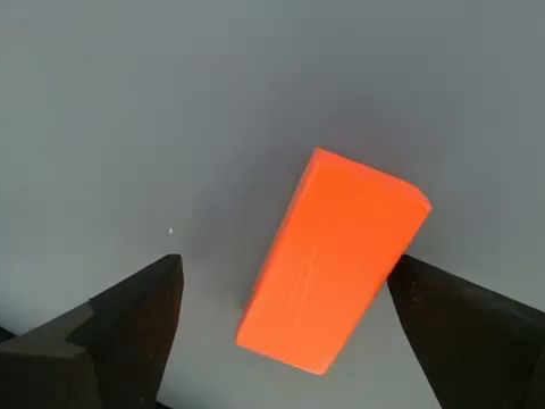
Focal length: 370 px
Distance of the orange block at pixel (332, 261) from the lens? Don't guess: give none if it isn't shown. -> 10.3 centimeters
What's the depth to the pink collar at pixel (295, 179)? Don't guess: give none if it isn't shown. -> none
